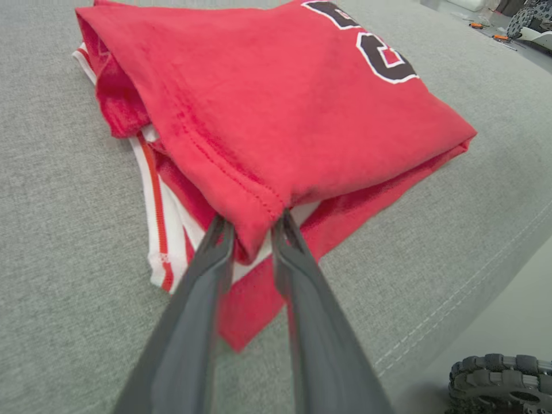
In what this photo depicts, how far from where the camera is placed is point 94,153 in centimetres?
13.3

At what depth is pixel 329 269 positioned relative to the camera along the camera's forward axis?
14.3 centimetres

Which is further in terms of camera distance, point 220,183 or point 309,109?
point 309,109

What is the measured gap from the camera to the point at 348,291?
14.3cm

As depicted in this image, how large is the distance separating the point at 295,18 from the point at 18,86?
0.177m

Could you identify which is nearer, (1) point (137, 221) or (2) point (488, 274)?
(1) point (137, 221)

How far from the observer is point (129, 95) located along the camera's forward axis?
5.20 inches

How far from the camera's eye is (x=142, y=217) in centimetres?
12.4

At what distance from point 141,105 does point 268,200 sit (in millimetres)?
89

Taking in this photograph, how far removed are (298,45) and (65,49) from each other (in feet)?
0.526

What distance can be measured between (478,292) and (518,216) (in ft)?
0.281

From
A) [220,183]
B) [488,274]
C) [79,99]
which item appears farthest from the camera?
[488,274]

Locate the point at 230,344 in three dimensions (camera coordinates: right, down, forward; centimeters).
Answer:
(-1.8, 5.4, 11.0)

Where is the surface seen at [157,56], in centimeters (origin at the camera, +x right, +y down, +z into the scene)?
(-5.8, -7.4, 13.0)

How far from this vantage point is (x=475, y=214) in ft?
0.662

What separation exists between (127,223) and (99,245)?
1.5 centimetres

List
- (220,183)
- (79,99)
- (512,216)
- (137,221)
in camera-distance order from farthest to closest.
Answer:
1. (512,216)
2. (79,99)
3. (137,221)
4. (220,183)

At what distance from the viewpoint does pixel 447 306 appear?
0.160 metres

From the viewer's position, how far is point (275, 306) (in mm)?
124

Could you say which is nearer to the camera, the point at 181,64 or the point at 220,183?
the point at 220,183

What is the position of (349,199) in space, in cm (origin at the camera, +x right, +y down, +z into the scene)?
(4.0, -0.4, 16.1)

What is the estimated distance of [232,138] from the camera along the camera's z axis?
11.2 centimetres

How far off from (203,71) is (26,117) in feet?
0.330
